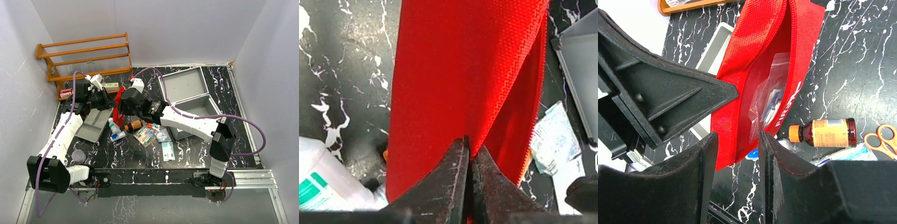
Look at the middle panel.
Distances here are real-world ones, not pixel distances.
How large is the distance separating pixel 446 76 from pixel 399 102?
0.042 metres

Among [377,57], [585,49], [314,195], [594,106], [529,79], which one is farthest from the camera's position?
[594,106]

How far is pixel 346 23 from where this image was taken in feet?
1.010

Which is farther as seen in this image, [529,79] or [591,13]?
[591,13]

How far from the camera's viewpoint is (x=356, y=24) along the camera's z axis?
31.2 cm

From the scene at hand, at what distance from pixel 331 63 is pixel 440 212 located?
9.95 inches

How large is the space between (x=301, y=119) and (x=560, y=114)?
28.6 centimetres

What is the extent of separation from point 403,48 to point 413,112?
33mm

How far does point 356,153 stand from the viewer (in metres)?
0.319

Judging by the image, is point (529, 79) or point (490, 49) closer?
point (490, 49)

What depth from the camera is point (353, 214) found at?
0.114 feet

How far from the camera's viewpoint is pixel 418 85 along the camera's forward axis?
0.561 feet

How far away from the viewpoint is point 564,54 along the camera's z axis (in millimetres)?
421

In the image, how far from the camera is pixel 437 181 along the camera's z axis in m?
0.100

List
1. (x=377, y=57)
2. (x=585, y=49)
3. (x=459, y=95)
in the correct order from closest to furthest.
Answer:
(x=459, y=95) < (x=377, y=57) < (x=585, y=49)

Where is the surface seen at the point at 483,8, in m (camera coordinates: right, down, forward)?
(0.012, -0.037, 0.127)

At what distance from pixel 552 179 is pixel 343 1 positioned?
30.9cm

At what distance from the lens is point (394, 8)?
328mm

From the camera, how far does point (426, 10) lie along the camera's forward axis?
0.163 metres

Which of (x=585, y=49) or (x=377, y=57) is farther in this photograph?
(x=585, y=49)

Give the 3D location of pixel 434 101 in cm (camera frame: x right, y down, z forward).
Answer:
(-0.6, -0.5, 16.1)

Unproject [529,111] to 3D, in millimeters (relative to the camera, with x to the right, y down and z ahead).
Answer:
(40, 0, 175)

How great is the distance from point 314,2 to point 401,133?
16.9 cm
